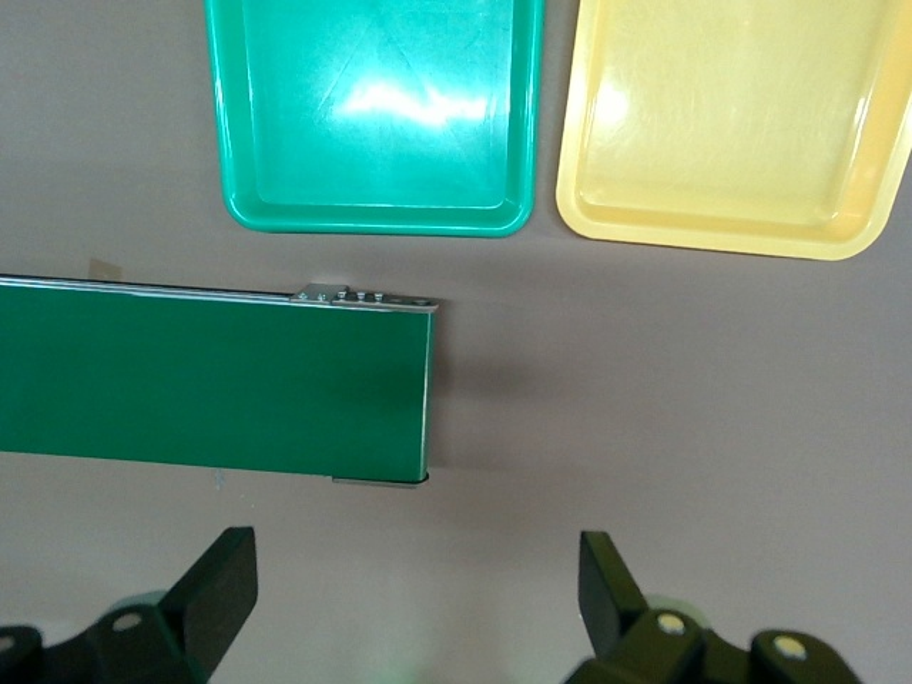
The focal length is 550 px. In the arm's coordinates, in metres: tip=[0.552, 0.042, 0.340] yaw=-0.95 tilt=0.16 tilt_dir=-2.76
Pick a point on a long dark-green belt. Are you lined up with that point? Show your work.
Long dark-green belt: at (215, 378)
Where the gripper would land: (458, 307)
Error right in the picture ≈ -0.195 m
Error up in the picture ≈ -0.045 m
Picture right, in the arm's axes = (cos(yaw), sin(yaw)) = (cos(-0.95), sin(-0.95)) = (0.582, -0.813)
Picture up, in the arm's axes = (-sin(yaw), cos(yaw)) = (0.813, 0.582)
Move = error right · picture right + error up · picture up = -0.195 · (0.582, -0.813) + (-0.045) · (0.813, 0.582) = (-0.150, 0.132) m
Target = tip + move = (0.552, 0.042) + (-0.150, 0.132) = (0.402, 0.174) m
Distance to move = √((-0.150)² + 0.132²) = 0.200 m
Lined up (within 0.02 m)? 0.200 ≥ 0.02, so no
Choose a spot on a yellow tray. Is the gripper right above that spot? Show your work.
Yellow tray: at (734, 123)
Where the gripper would land: (458, 307)
Error right in the picture ≈ 0.223 m
Error up in the picture ≈ 0.153 m
Picture right, in the arm's axes = (cos(yaw), sin(yaw)) = (cos(-0.95), sin(-0.95)) = (0.582, -0.813)
Picture up, in the arm's axes = (-sin(yaw), cos(yaw)) = (0.813, 0.582)
Move = error right · picture right + error up · picture up = 0.223 · (0.582, -0.813) + 0.153 · (0.813, 0.582) = (0.254, -0.092) m
Target = tip + move = (0.552, 0.042) + (0.254, -0.092) = (0.806, -0.050) m
Distance to move = √(0.254² + (-0.092)²) = 0.270 m
Lined up (within 0.02 m)? 0.270 ≥ 0.02, so no
